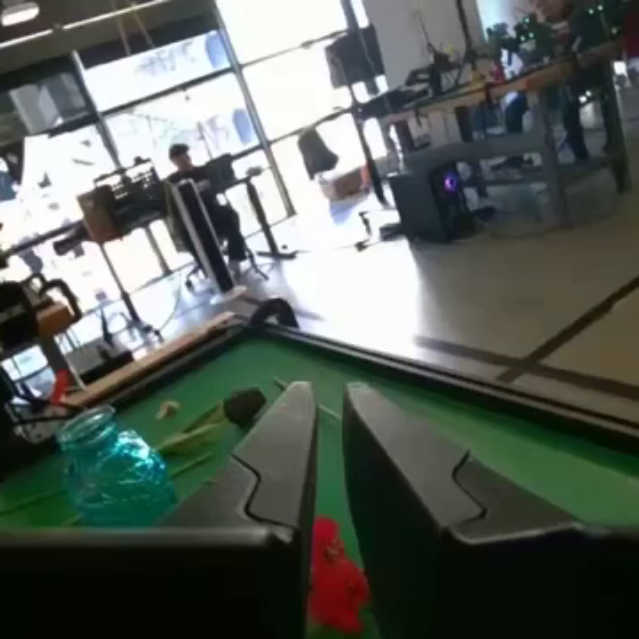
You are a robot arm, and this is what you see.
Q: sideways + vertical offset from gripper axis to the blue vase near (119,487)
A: left: 12.6 cm and down: 19.9 cm
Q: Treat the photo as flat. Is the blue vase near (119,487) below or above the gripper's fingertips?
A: below
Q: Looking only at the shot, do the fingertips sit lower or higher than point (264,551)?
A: higher
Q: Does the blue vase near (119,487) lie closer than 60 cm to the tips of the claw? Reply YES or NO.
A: YES
